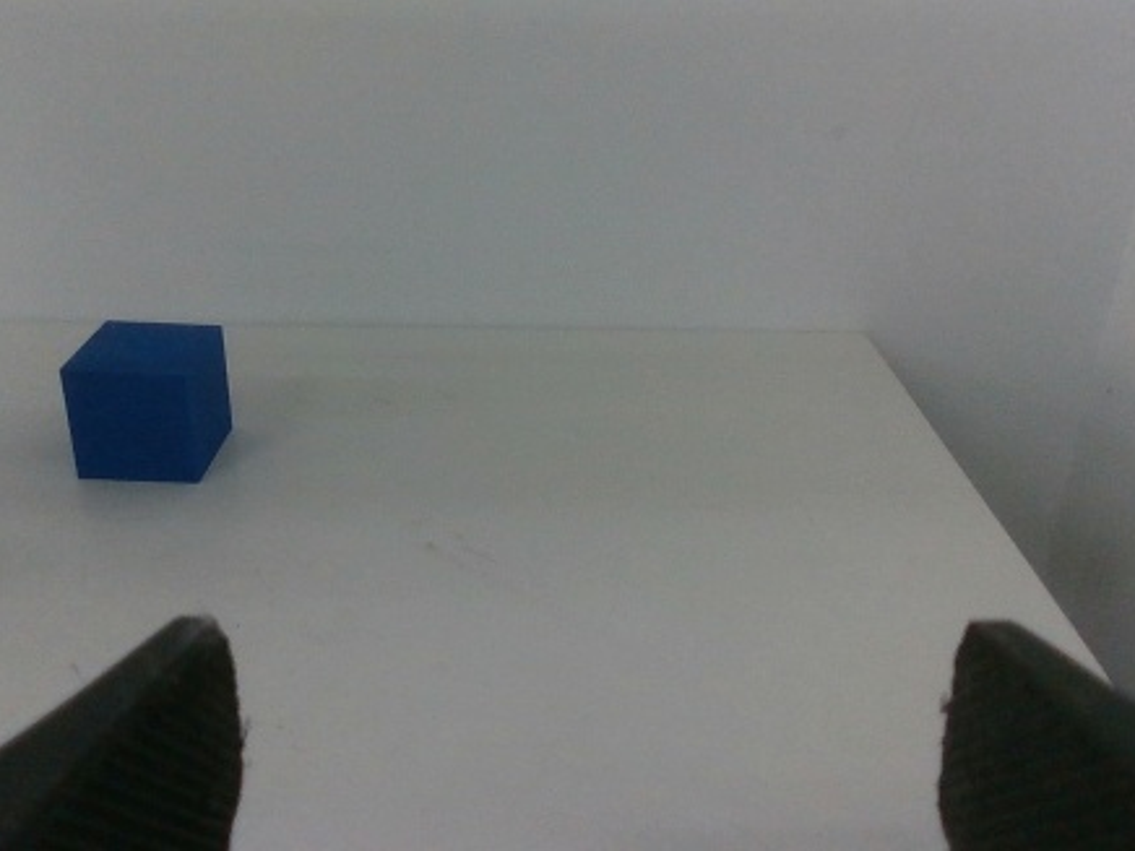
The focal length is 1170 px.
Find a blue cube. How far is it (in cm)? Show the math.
Location: (147, 381)
Endpoints: (65, 398), (226, 405)
Apparent span = sqrt((226 - 65)**2 + (405 - 398)**2) = 161 px
Actual span ~ 6.8 cm
Distance = focal length * actual span / apparent span = 1170 * 6.8 / 161 = 49.4 cm
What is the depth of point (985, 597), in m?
0.43
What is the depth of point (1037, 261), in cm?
65.5
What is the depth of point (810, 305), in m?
0.66
